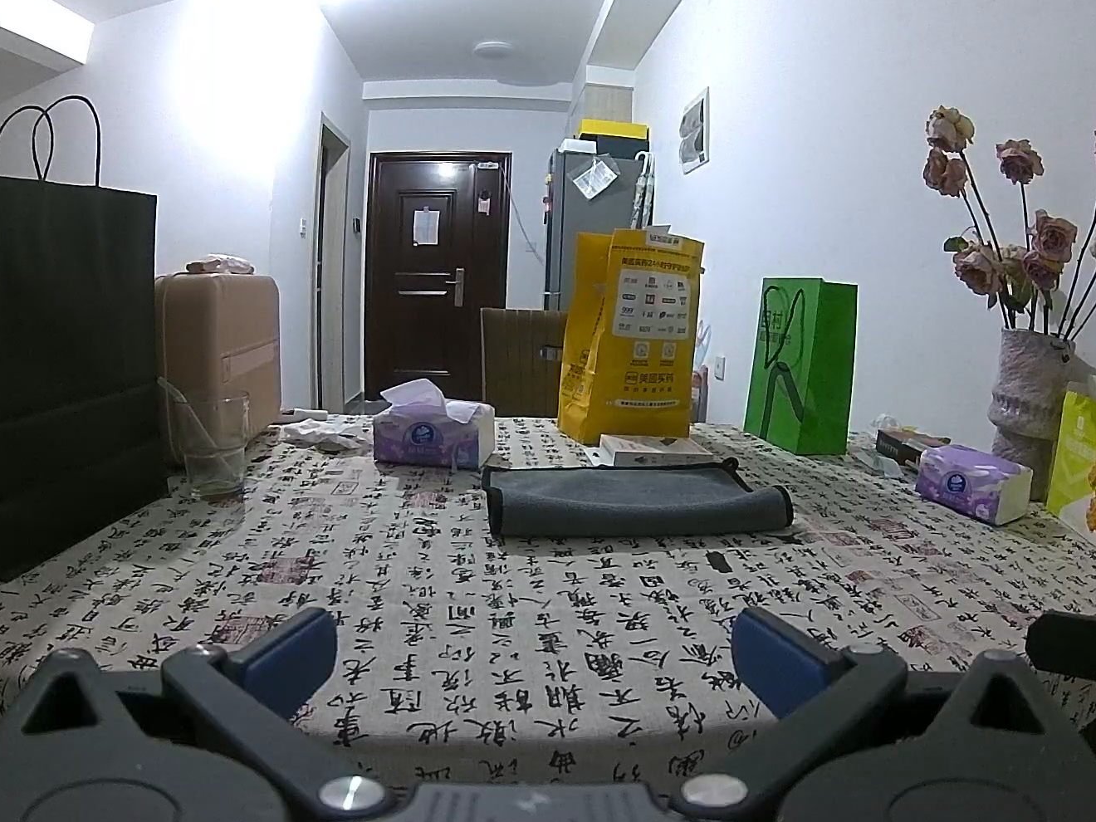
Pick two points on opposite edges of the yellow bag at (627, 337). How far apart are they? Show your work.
Physical span ≈ 19.0 cm
Edge pixels: (565, 333), (694, 343)
Apparent span = √((694 - 565)² + (343 - 333)²) = 129 px
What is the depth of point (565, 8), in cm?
289.5
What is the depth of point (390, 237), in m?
4.708
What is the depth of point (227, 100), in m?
2.463
